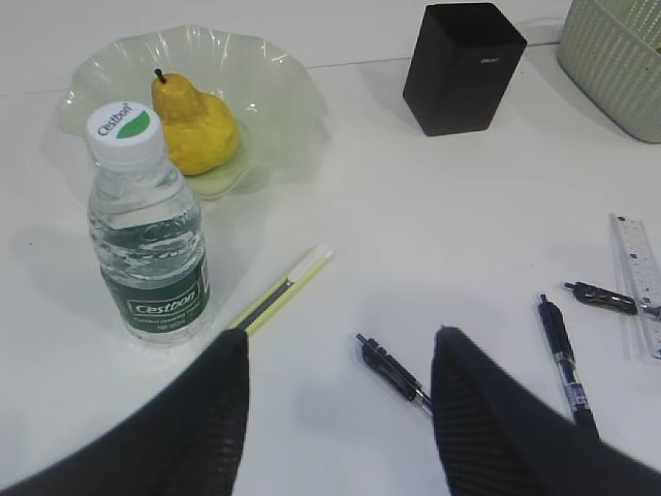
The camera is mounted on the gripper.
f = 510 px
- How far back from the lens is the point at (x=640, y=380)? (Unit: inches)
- 15.0 in
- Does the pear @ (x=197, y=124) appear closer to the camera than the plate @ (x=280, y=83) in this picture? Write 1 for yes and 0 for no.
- 1
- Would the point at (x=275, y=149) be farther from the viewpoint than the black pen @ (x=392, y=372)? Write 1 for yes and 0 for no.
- 1
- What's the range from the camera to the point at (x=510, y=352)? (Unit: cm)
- 38.3 cm
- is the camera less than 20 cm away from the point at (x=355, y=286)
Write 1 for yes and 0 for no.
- 0
